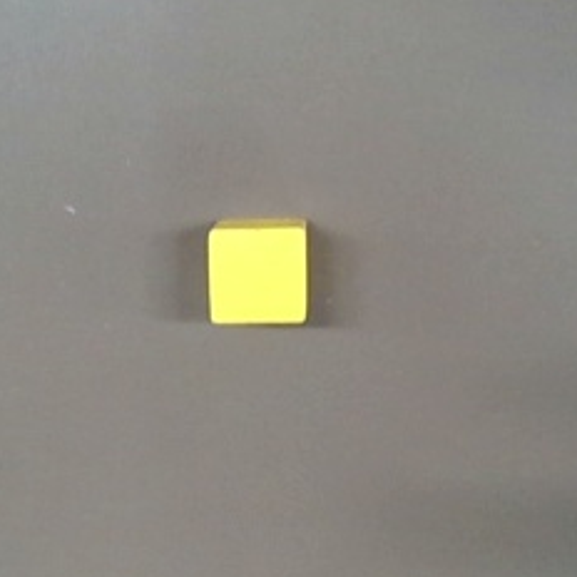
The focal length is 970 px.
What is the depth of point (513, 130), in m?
0.512
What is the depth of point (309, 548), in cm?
57.6
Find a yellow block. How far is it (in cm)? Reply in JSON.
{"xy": [257, 269], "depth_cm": 49.0}
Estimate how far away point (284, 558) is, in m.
0.579
